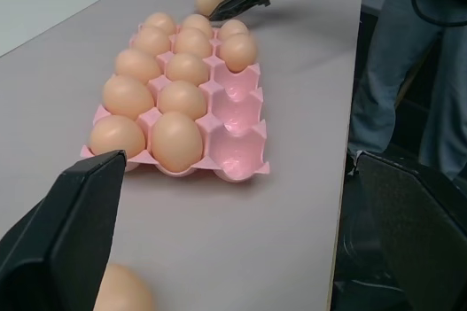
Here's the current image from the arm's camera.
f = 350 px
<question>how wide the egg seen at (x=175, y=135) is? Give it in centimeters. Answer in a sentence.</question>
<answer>The real width of the egg seen at (x=175, y=135) is roughly 3.6 cm.</answer>
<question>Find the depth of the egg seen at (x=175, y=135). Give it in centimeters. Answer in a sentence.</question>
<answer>From where the picture was taken, the egg seen at (x=175, y=135) is about 24.5 cm away.</answer>
